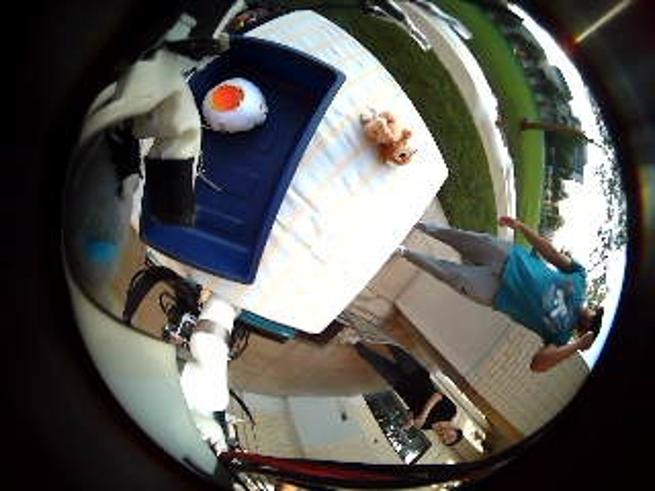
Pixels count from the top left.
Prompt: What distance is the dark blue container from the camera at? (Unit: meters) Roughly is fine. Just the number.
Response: 0.27

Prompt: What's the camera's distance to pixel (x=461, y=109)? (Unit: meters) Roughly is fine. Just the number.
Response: 1.25

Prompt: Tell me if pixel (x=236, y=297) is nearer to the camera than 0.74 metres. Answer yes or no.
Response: Yes

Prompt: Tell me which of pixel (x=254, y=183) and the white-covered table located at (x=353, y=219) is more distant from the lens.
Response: white-covered table located at (x=353, y=219)

